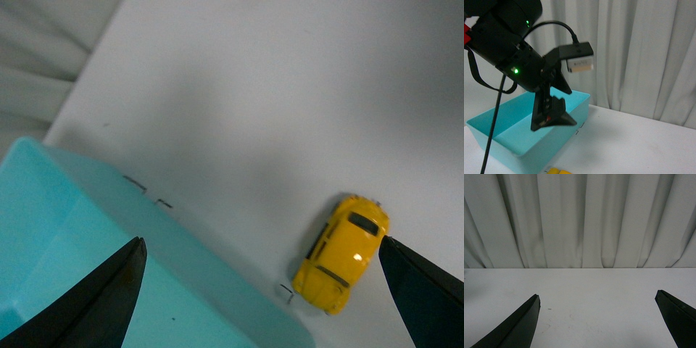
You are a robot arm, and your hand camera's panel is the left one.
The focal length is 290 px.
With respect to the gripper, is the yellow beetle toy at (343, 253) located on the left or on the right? right
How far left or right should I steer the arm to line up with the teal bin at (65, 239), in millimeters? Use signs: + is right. -216
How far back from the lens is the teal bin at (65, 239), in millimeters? 359
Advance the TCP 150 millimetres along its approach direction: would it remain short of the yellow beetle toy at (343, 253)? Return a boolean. False
